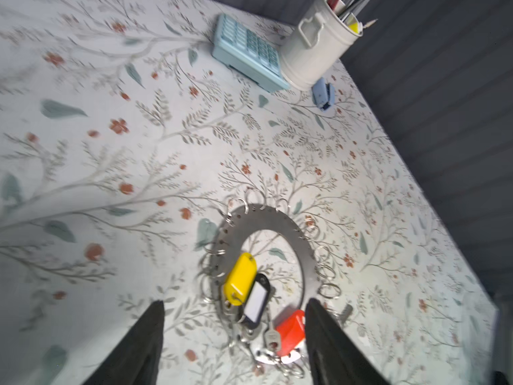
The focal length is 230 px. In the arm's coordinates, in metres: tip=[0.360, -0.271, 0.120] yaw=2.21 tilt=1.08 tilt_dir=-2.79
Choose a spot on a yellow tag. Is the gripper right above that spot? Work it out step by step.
Yellow tag: pixel (236, 287)
Spot straight below the gripper: (167, 322)
Gap right in the picture ≈ 0.055 m
Gap up in the picture ≈ 0.025 m
Picture right, in the arm's axes = (cos(yaw), sin(yaw)) = (cos(2.21), sin(2.21)) = (-0.597, 0.803)
Picture up, in the arm's axes = (-sin(yaw), cos(yaw)) = (-0.803, -0.597)
Move = gap right · picture right + gap up · picture up = 0.055 · (-0.597, 0.803) + 0.025 · (-0.803, -0.597) = (-0.053, 0.029) m
Target = tip + move = (0.360, -0.271) + (-0.053, 0.029) = (0.307, -0.242) m
Length of the move = √((-0.053)² + 0.029²) = 0.060 m
Lined up (within 0.02 m)? 0.060 ≥ 0.02, so no
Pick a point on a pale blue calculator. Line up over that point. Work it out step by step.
Pale blue calculator: pixel (241, 50)
Spot straight below the gripper: (167, 322)
Gap right in the picture ≈ 0.052 m
Gap up in the picture ≈ 0.323 m
Picture right, in the arm's axes = (cos(yaw), sin(yaw)) = (cos(2.21), sin(2.21)) = (-0.597, 0.803)
Picture up, in the arm's axes = (-sin(yaw), cos(yaw)) = (-0.803, -0.597)
Move = gap right · picture right + gap up · picture up = 0.052 · (-0.597, 0.803) + 0.323 · (-0.803, -0.597) = (-0.290, -0.151) m
Target = tip + move = (0.360, -0.271) + (-0.290, -0.151) = (0.070, -0.422) m
Length of the move = √((-0.290)² + (-0.151)²) = 0.327 m
Lined up already (within 0.02 m)? 0.327 ≥ 0.02, so no
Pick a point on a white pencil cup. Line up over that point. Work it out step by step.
White pencil cup: pixel (321, 38)
Spot straight below the gripper: (167, 322)
Gap right in the picture ≈ 0.165 m
Gap up in the picture ≈ 0.356 m
Picture right, in the arm's axes = (cos(yaw), sin(yaw)) = (cos(2.21), sin(2.21)) = (-0.597, 0.803)
Picture up, in the arm's axes = (-sin(yaw), cos(yaw)) = (-0.803, -0.597)
Move = gap right · picture right + gap up · picture up = 0.165 · (-0.597, 0.803) + 0.356 · (-0.803, -0.597) = (-0.384, -0.080) m
Target = tip + move = (0.360, -0.271) + (-0.384, -0.080) = (-0.024, -0.351) m
Length of the move = √((-0.384)² + (-0.080)²) = 0.392 m
Lined up already (within 0.02 m)? 0.392 ≥ 0.02, so no
